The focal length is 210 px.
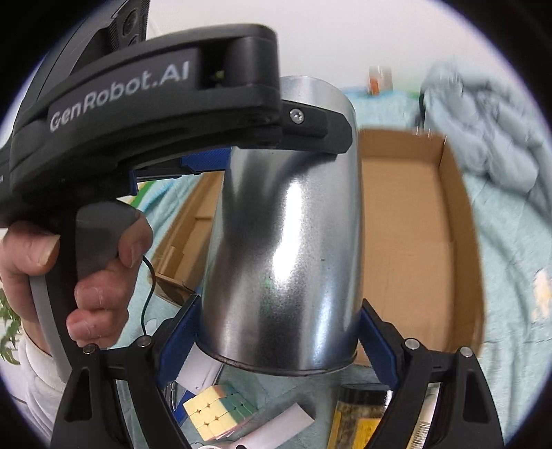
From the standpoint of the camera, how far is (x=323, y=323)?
0.256 feet

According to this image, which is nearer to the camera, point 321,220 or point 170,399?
point 321,220

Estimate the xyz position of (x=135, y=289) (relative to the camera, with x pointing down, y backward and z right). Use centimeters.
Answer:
(10.9, -36.6, -30.1)

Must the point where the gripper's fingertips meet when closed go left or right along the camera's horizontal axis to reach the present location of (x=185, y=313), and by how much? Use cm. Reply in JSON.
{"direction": "left", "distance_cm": 4.5}

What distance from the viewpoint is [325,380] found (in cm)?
19.7

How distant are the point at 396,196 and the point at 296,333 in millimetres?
306

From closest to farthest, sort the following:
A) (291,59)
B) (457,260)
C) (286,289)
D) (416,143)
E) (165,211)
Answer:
(286,289) → (457,260) → (416,143) → (165,211) → (291,59)

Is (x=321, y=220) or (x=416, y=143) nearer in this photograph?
(x=321, y=220)

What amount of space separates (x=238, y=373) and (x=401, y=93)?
915 mm

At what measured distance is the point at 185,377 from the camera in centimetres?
22.4

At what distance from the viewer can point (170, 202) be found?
1.622 ft

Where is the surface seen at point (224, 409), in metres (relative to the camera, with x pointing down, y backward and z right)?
(0.176, -0.161, -0.055)

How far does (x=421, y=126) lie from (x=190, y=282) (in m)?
0.613

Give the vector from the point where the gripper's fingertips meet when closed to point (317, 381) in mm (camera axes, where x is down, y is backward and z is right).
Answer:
(127, -70, 44)

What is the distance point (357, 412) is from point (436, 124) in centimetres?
49.6

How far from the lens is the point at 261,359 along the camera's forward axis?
0.241 ft

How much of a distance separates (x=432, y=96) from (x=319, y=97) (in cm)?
43.4

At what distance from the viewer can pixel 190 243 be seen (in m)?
0.340

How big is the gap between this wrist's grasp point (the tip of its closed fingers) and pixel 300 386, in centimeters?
15.5

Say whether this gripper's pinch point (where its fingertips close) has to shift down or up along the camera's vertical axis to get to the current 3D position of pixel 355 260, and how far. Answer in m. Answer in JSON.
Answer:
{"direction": "up", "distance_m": 0.026}

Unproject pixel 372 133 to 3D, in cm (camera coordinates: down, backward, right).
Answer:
(-19.6, -33.3, 17.7)

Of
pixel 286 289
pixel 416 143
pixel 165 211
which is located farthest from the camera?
pixel 165 211

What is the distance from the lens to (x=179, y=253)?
32.3cm

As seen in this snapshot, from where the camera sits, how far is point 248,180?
97 mm

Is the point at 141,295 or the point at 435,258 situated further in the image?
the point at 141,295

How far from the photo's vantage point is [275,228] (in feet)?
0.283

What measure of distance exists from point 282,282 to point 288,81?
120mm
